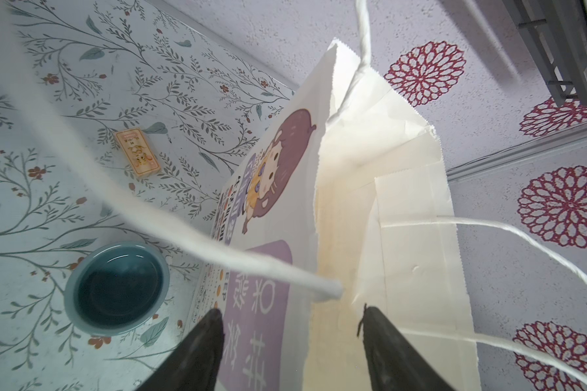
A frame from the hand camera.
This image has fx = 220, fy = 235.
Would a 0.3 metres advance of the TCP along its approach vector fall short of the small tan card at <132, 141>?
No
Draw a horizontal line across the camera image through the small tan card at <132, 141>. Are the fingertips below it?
Yes
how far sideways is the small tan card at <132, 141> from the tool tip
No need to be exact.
Left by 21 centimetres
